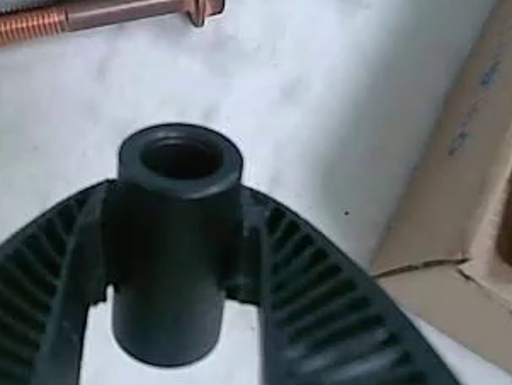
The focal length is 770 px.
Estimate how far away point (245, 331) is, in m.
0.20
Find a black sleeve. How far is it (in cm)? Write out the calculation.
Location: (176, 275)
Opposite edges: (169, 367), (185, 124)
Span in the image = √((185 − 169)² + (367 − 124)²) = 244 px
Real span ≈ 4.1 cm
Distance from the camera = focal length × real span ÷ span in the image = 770 × 4.1 ÷ 244 = 12.9 cm
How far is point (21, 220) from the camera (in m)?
0.19
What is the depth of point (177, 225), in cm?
11.5
